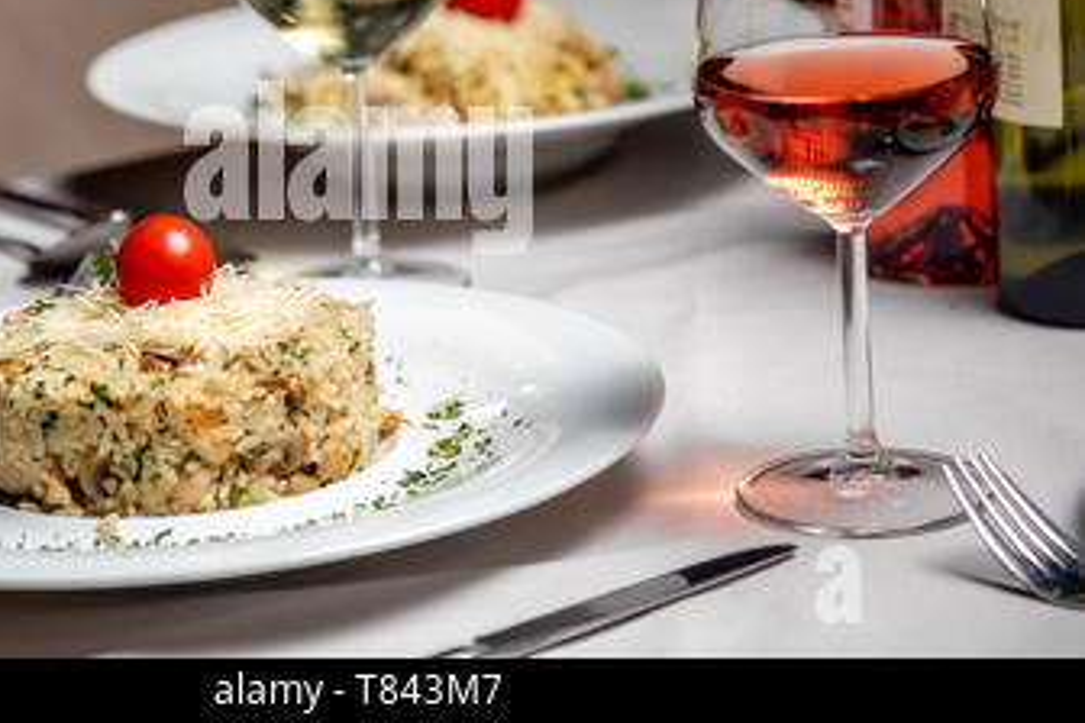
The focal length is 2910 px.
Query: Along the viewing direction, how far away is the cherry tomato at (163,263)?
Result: Looks like 0.828 meters.
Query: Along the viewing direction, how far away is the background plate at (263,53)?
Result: Looks like 1.277 meters.
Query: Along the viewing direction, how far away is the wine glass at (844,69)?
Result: Looks like 0.766 meters.
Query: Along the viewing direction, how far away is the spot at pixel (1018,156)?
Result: Looks like 0.890 meters.
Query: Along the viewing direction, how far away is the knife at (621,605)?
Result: Looks like 0.727 meters.
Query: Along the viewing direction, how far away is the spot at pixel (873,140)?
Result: Looks like 0.760 meters.
